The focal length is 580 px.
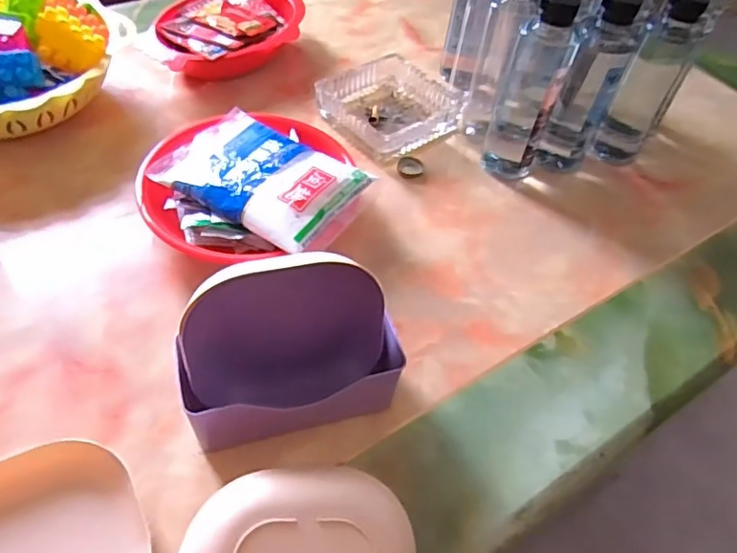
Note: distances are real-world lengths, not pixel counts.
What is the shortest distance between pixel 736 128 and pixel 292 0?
57.0cm

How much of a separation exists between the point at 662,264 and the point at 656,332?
0.263 feet

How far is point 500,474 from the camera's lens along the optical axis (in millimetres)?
404

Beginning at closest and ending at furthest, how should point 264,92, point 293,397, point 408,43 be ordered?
point 293,397 → point 264,92 → point 408,43

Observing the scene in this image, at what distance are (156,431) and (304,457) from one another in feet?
0.348

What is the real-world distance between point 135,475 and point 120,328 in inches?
4.75

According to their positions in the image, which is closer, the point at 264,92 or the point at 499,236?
the point at 499,236

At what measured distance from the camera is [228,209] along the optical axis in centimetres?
47.5

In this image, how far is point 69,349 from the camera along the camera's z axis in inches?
17.07

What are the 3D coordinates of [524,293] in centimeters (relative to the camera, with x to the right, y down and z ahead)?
(13.6, 1.5, 50.9)

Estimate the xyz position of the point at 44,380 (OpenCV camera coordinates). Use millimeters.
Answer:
(-236, 75, 416)

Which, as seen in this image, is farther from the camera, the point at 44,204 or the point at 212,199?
the point at 44,204

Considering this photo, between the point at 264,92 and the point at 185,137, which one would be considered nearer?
the point at 185,137

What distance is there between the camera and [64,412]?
1.313ft

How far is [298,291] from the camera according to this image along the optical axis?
39.0 centimetres

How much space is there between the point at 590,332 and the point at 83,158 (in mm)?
503

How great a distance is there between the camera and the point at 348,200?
495mm

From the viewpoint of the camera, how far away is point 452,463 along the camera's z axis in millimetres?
406

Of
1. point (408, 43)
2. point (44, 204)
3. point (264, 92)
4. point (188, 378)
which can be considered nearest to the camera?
point (188, 378)

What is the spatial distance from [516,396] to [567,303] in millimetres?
110

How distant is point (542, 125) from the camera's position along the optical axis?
0.556 m

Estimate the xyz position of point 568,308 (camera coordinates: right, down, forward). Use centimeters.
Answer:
(17.2, 2.8, 50.3)

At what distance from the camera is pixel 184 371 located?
0.359m
